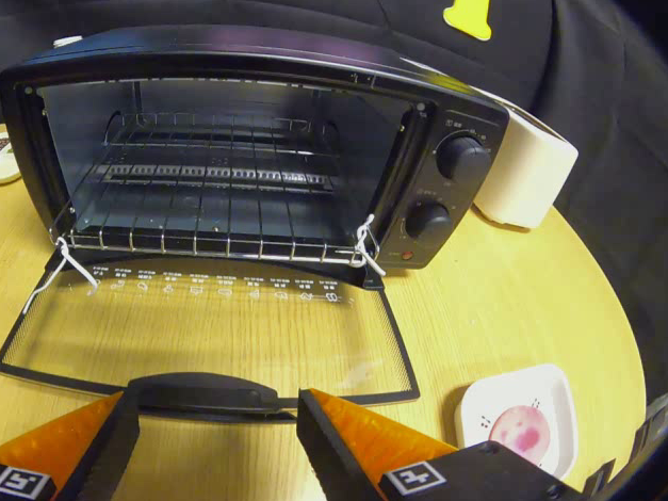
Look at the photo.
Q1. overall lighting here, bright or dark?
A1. Bright

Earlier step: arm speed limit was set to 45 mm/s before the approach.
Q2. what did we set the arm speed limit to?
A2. The arm speed limit was set to 45 mm/s.

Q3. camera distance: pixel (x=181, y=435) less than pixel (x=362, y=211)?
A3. Yes

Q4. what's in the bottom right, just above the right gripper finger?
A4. White tray with a pink round item

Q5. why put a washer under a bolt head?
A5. It spreads the clamping load and protects the surface underneath.

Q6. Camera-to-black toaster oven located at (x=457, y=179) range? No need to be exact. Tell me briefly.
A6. Roughly 238 mm from the viewpoint.

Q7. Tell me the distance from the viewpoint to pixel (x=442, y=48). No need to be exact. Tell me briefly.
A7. Somewhere near 665 mm.

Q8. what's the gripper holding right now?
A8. Nothing

